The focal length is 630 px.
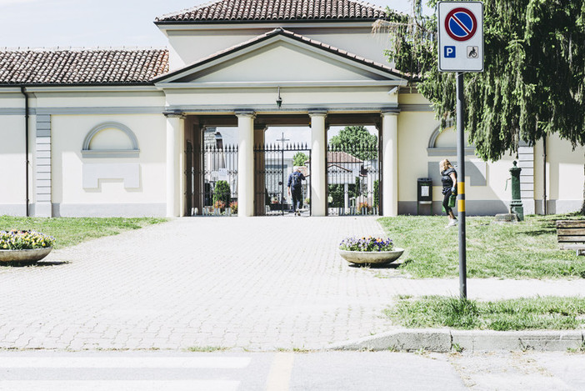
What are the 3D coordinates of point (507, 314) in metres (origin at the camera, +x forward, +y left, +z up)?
(6.62, -2.26, -1.25)

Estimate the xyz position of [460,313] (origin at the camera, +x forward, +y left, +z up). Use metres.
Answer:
(6.58, -1.76, -1.23)

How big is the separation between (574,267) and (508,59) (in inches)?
218

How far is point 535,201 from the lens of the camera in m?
25.7

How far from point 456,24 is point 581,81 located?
30.2ft

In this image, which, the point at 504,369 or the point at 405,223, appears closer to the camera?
the point at 504,369

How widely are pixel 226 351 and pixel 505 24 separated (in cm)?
1153

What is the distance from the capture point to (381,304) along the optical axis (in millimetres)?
7734

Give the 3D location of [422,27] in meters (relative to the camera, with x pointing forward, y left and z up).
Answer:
(16.41, -3.40, 4.37)

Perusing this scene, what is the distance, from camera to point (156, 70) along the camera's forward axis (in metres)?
27.5

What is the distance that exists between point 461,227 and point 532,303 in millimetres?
1376

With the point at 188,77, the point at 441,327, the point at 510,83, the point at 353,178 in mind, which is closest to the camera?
the point at 441,327

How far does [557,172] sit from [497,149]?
11466 millimetres

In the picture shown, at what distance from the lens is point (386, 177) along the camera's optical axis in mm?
25391

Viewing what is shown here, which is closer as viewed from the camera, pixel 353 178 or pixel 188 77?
pixel 188 77

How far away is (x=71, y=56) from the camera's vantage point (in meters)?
29.0

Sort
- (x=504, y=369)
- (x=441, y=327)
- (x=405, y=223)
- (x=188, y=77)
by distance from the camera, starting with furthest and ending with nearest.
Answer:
1. (x=188, y=77)
2. (x=405, y=223)
3. (x=441, y=327)
4. (x=504, y=369)

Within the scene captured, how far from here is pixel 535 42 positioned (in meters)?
14.5

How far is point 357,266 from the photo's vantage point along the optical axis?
1212cm

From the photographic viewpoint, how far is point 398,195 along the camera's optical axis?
86.2ft

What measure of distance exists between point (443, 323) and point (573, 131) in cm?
1072

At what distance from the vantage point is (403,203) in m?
26.3

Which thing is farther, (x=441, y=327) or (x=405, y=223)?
(x=405, y=223)
